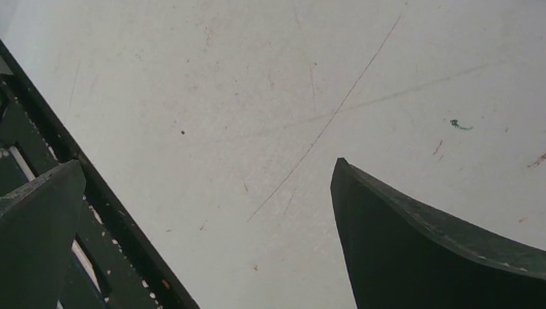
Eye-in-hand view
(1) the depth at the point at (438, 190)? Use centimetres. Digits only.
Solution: 29.7
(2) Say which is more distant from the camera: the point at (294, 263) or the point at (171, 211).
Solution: point at (171, 211)
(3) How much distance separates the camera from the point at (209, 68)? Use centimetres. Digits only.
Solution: 37.4
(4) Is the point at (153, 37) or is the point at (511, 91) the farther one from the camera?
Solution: point at (153, 37)
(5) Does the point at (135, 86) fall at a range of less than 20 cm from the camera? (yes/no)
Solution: No
